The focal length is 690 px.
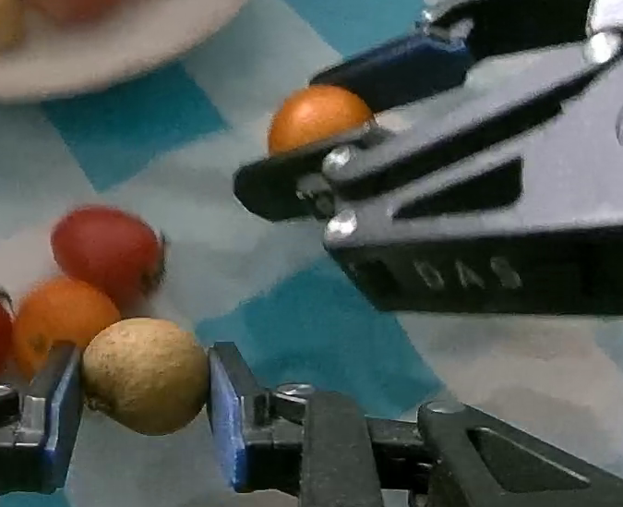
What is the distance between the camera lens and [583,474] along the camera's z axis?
8.5 centimetres

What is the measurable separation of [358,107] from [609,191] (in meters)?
0.111

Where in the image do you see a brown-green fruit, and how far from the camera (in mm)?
[147,377], 136 mm

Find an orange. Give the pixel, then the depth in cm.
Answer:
(64, 317), 16.9 cm

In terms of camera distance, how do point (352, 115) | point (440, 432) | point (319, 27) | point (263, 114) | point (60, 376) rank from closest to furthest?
point (440, 432) < point (60, 376) < point (352, 115) < point (263, 114) < point (319, 27)

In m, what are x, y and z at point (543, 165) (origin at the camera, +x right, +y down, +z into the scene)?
(0.035, -0.012, 0.098)

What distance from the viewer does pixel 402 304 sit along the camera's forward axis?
124 mm

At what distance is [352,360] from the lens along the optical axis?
0.673ft

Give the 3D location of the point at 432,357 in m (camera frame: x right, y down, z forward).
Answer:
(0.038, 0.032, 0.209)

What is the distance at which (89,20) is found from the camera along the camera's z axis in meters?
0.241

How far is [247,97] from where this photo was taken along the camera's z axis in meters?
0.245

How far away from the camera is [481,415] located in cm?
10.4

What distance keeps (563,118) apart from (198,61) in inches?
6.94

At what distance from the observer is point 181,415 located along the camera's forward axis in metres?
0.139

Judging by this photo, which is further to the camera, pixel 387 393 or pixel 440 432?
pixel 387 393

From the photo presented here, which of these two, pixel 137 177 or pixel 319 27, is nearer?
pixel 137 177

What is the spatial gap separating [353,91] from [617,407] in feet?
0.442

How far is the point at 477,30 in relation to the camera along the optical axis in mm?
169

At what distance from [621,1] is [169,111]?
0.538ft
